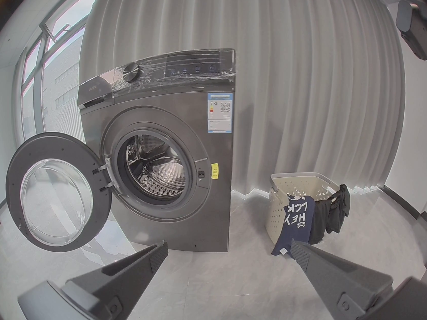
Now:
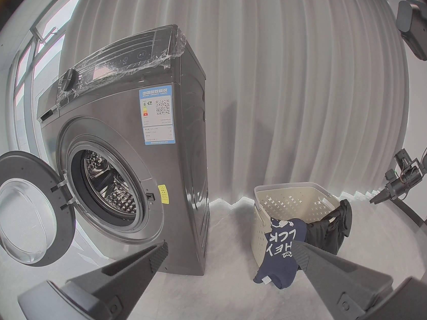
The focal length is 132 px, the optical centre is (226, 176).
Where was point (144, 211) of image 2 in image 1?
[191, 188]
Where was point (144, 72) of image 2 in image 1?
[213, 81]
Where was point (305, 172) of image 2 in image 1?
[309, 166]
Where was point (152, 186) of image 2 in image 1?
[205, 165]
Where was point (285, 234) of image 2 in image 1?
[300, 205]
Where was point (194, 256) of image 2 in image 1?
[226, 229]
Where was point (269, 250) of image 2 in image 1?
[287, 220]
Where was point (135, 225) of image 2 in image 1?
[179, 202]
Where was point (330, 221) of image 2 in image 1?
[333, 200]
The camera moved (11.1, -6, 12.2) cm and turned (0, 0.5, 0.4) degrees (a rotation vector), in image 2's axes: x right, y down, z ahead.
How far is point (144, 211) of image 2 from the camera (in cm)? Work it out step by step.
Same point in image 1: (191, 188)
Lens distortion: too large to triangulate
Estimated depth ~ 33.7 cm
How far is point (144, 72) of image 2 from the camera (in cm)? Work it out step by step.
Same point in image 1: (213, 81)
Lens distortion: too large to triangulate
Estimated depth ~ 17.8 cm
